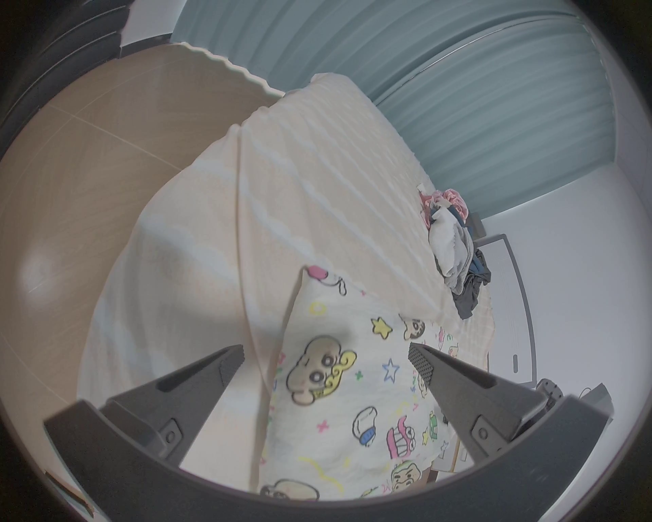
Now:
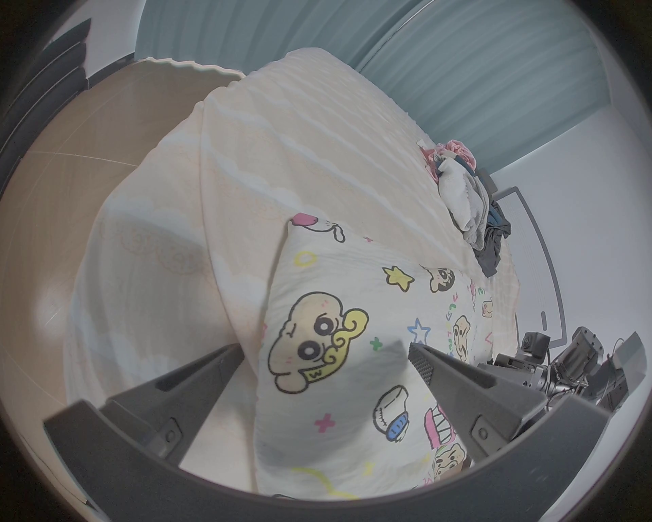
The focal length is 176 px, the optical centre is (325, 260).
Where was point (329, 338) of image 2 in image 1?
[329, 369]
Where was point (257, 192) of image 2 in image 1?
[281, 240]
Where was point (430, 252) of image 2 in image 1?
[411, 297]
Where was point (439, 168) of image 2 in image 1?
[433, 216]
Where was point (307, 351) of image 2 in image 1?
[315, 377]
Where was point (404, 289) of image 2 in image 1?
[384, 337]
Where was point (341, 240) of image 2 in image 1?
[344, 293]
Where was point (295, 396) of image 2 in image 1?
[305, 407]
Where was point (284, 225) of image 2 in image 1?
[299, 271]
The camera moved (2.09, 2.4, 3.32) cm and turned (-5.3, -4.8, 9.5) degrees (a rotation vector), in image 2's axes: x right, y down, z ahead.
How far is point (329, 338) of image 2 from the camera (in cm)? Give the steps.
In image 1: (329, 369)
Lens distortion: too large to triangulate
Estimated depth ~ 7.6 cm
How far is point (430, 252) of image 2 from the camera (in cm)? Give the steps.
In image 1: (411, 297)
Lens distortion: too large to triangulate
Estimated depth ~ 24.9 cm
